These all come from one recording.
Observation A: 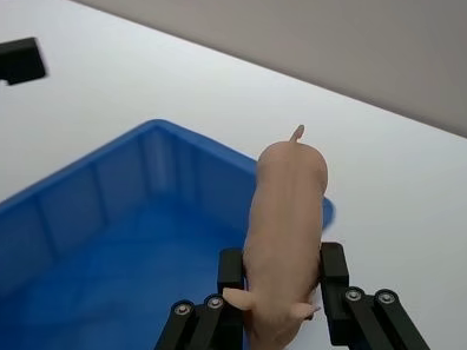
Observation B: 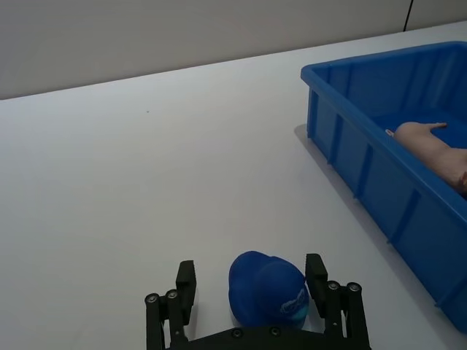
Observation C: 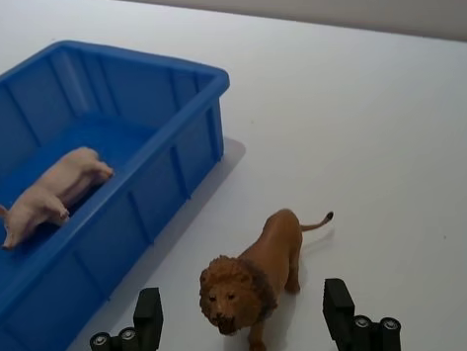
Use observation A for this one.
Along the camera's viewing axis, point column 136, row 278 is 35.0 centimetres out.
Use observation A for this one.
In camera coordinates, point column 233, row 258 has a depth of 16.7 centimetres.
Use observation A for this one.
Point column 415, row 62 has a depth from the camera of 50.1 centimetres.
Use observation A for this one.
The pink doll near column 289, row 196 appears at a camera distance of 16.7 centimetres.
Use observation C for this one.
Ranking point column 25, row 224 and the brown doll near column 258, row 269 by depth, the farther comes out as point column 25, row 224.
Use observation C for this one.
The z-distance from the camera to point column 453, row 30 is 45.9 centimetres.
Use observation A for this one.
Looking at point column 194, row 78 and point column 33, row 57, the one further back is point column 194, row 78.
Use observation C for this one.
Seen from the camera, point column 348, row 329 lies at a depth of 14.7 centimetres.
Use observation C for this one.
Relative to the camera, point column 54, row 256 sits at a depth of 18.0 centimetres.
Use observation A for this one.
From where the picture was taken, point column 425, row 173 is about 44.1 centimetres away.
